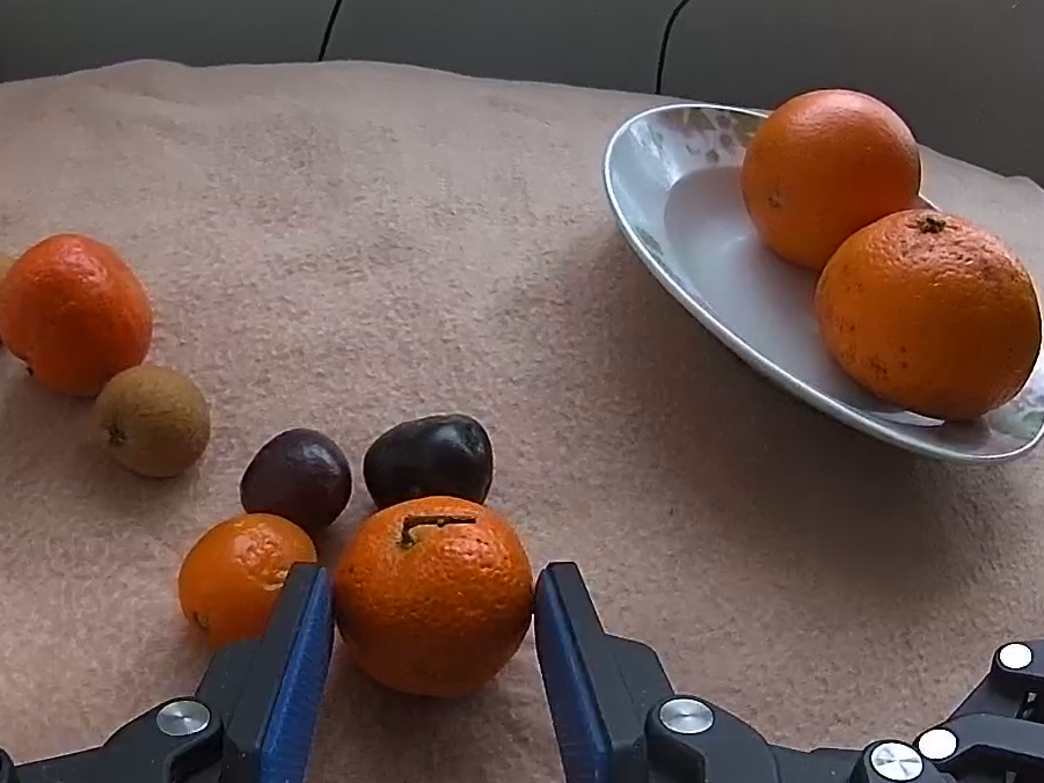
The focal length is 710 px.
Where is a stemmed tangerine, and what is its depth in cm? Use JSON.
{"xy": [432, 598], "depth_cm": 11.3}
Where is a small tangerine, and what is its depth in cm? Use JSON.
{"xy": [239, 575], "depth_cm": 12.2}
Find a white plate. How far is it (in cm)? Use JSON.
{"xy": [693, 233], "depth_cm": 23.0}
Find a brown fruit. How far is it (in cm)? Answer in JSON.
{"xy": [152, 421], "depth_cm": 14.4}
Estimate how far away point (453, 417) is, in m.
0.152
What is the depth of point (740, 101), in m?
0.485
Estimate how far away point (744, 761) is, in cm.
6.8
